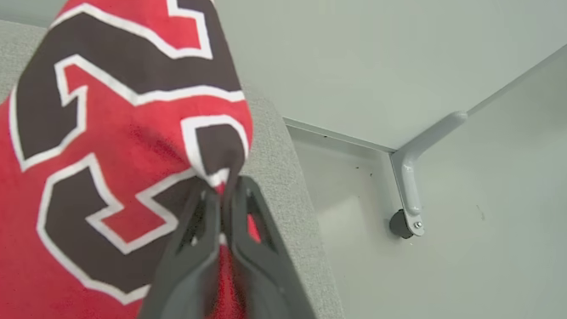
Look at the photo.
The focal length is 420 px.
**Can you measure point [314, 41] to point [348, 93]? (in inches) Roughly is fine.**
around 7 inches

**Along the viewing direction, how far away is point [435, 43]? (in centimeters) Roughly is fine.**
around 80 centimeters

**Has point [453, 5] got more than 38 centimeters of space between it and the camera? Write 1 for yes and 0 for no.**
1

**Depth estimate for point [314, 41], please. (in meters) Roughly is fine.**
around 0.74 meters

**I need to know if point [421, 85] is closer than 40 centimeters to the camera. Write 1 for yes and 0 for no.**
0

